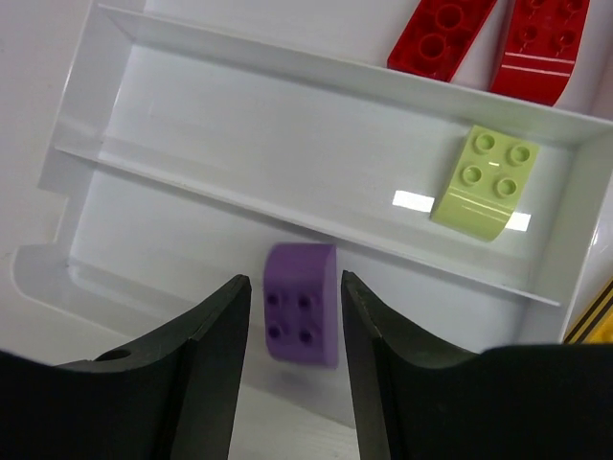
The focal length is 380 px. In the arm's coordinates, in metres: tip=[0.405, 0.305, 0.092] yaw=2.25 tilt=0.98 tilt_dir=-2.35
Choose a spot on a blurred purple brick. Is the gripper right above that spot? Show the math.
Blurred purple brick: at (301, 305)
Going straight down, the gripper lands at: (306, 279)
Error right in the image ≈ -0.002 m
Error up in the image ≈ -0.012 m
Image right, in the arm's axes = (cos(yaw), sin(yaw)) = (cos(2.25), sin(2.25)) = (-0.628, 0.778)
Image up, in the arm's axes = (-sin(yaw), cos(yaw)) = (-0.778, -0.628)
Move = error right * image right + error up * image up = -0.002 * (-0.628, 0.778) + (-0.012) * (-0.778, -0.628) = (0.011, 0.006) m
Goal = tip + move = (0.405, 0.305) + (0.011, 0.006) = (0.416, 0.311) m
Length of the move = sqrt(0.011^2 + 0.006^2) = 0.013 m
Lined up (within 0.02 m)? 0.013 < 0.02, so yes
